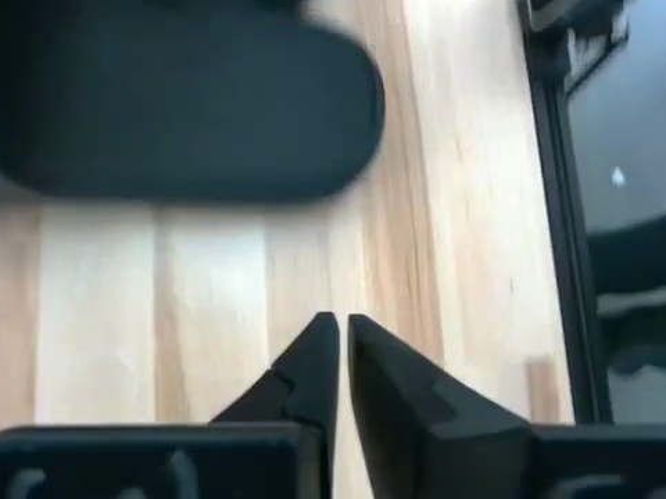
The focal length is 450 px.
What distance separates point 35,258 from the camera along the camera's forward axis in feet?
0.584

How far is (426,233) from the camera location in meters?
0.227

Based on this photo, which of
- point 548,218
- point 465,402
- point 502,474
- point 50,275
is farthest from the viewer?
point 548,218

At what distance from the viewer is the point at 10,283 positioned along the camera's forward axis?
174 millimetres

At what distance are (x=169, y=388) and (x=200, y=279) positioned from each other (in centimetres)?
4.8

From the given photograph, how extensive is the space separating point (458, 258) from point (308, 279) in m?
0.077

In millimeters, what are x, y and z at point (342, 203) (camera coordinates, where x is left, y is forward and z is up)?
(-4, 218, 22)

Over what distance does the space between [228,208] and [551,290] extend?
16.9 cm

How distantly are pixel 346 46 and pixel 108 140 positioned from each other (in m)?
0.110

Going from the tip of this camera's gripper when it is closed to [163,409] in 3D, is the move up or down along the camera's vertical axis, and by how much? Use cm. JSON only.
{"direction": "down", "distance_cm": 4.6}

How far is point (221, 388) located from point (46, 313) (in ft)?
0.256

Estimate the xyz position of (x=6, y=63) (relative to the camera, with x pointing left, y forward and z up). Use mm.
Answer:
(121, 158, 69)

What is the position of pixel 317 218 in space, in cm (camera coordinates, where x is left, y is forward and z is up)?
(0.8, 21.3, 1.5)

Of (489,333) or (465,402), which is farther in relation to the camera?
(489,333)

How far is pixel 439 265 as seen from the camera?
0.225 meters

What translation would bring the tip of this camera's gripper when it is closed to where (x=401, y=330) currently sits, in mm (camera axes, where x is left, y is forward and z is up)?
(-29, 103, -18)

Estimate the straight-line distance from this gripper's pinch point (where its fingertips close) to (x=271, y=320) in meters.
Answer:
0.094

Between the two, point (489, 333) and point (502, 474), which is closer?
point (502, 474)

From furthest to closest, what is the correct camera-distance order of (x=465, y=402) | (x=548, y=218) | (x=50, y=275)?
(x=548, y=218) → (x=50, y=275) → (x=465, y=402)

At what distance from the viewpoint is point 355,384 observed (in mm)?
90

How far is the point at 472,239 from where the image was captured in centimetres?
23.2

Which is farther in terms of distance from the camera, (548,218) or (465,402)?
(548,218)

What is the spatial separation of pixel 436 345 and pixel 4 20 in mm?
225

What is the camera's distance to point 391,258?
0.719 feet

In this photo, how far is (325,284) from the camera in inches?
8.20

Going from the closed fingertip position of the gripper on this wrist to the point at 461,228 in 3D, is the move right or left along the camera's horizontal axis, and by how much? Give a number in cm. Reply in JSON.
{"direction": "right", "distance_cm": 6.2}

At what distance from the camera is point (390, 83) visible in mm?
238
